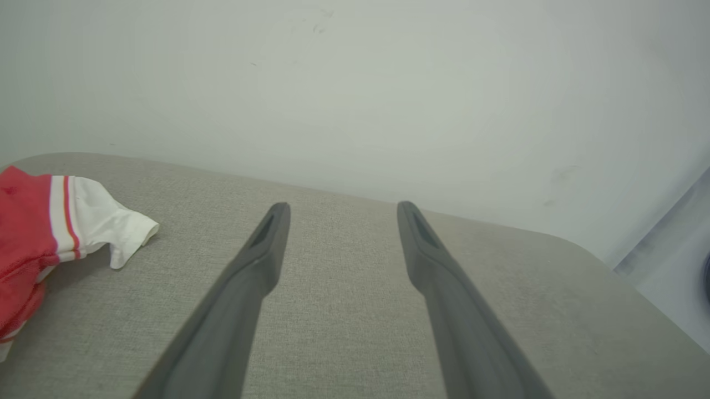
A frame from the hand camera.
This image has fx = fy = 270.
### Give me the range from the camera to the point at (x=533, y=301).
It's roughly 14.3 inches from the lens.

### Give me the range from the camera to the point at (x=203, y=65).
It's roughly 19.9 inches from the lens.

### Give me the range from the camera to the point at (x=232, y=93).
It's roughly 21.1 inches from the lens.

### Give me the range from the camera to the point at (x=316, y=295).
It's roughly 10.8 inches from the lens.

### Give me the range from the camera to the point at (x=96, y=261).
It's roughly 9.4 inches from the lens.

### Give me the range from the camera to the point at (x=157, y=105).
It's roughly 20.8 inches from the lens.

